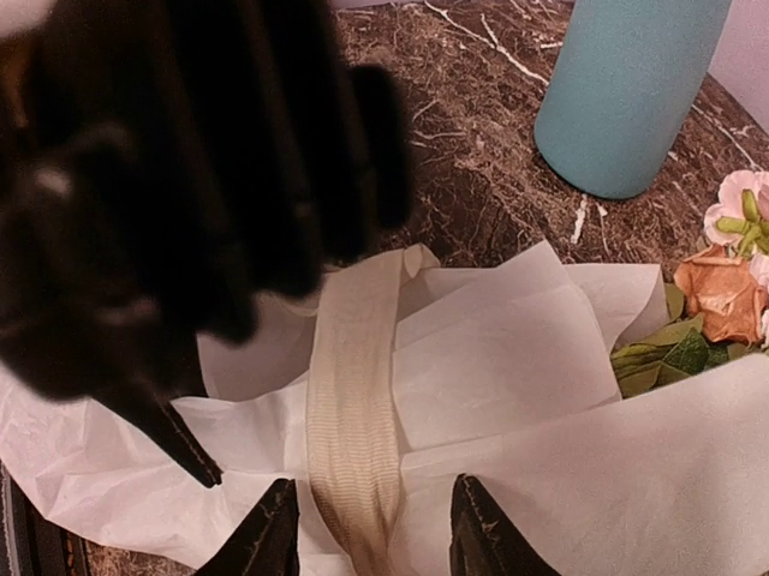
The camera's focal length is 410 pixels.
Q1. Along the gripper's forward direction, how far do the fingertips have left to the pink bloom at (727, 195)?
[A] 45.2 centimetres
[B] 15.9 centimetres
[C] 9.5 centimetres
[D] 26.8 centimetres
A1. [B] 15.9 centimetres

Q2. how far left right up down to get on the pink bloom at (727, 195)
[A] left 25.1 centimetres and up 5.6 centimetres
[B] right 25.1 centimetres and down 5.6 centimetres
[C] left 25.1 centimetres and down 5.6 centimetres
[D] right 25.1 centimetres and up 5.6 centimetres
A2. [D] right 25.1 centimetres and up 5.6 centimetres

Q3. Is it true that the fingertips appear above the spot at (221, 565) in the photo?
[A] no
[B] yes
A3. [B] yes

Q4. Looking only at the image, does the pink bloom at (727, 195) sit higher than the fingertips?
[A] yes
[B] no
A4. [A] yes

